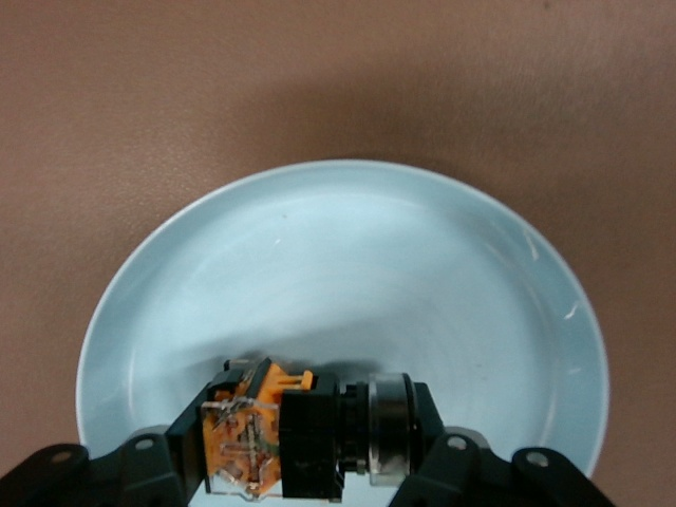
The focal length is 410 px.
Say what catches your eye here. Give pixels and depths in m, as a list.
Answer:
- orange switch (301, 433): 0.120 m
- pale blue plate (370, 264): 0.145 m

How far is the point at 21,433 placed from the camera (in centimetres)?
16.6

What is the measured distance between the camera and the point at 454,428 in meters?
0.124

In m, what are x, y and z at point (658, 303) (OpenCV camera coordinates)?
(0.124, 0.018, 0.159)

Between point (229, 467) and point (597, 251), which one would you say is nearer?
point (229, 467)

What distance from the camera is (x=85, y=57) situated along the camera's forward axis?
0.132m

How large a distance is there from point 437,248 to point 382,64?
64 millimetres

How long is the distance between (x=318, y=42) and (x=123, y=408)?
0.149m

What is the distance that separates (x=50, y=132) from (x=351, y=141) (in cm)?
10.2

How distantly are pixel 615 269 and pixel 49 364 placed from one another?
222 millimetres

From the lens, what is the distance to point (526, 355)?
15.2cm

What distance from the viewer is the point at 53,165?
0.140 meters

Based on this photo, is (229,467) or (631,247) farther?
(631,247)

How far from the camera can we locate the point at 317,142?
0.141m

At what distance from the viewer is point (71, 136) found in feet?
0.453

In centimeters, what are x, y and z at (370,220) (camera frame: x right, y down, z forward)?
(1.0, -1.3, 13.9)

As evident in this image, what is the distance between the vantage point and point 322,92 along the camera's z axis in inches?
5.39
